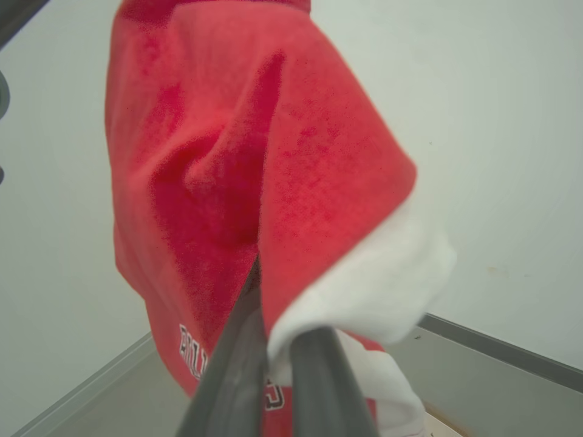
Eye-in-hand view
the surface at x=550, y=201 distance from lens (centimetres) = 38.6
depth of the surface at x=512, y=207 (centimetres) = 42.5
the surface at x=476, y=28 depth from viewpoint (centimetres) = 37.2
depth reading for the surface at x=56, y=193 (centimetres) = 57.1
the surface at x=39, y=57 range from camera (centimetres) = 53.2
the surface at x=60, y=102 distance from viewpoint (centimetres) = 56.5
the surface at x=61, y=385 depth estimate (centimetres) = 61.2
